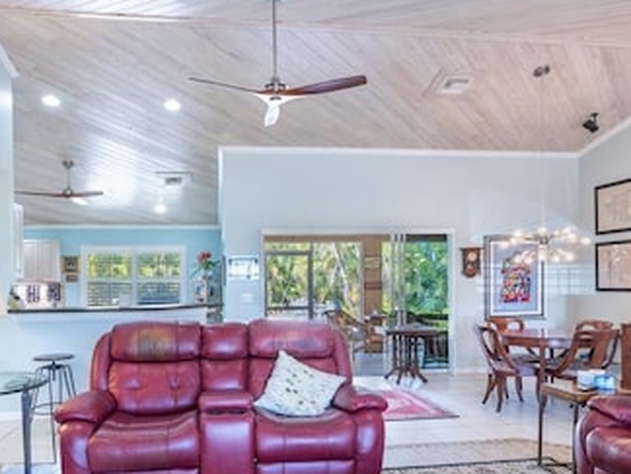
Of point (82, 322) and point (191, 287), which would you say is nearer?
point (82, 322)

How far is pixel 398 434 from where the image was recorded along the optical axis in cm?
452

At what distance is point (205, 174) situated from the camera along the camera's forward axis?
8535 mm

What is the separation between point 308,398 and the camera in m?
3.31

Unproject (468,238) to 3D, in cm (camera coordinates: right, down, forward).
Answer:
(213, 8, 794)

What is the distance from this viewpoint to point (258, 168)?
748cm

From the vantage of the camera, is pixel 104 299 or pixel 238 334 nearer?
pixel 238 334

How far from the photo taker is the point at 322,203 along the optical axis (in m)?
7.57

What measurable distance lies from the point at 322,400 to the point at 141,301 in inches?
346

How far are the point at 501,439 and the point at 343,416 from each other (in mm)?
1884

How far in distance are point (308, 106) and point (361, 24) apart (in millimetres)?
1903

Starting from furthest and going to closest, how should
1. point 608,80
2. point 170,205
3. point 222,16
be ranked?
1. point 170,205
2. point 608,80
3. point 222,16

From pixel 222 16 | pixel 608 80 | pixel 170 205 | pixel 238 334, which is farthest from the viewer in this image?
pixel 170 205

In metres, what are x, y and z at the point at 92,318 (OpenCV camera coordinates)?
(-2.24, 0.83, 5.17)

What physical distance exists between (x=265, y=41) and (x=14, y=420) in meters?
4.20

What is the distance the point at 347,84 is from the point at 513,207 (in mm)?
4854

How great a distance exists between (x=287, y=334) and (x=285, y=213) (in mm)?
3824

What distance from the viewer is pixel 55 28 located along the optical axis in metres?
4.77

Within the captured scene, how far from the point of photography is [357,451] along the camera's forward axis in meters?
3.05

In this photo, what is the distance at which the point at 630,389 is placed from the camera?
21.3 ft

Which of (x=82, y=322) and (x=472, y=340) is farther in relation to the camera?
(x=472, y=340)

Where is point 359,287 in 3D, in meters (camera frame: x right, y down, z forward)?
(0.69, 0.88, 8.91)

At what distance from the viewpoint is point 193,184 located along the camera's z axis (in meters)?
8.97
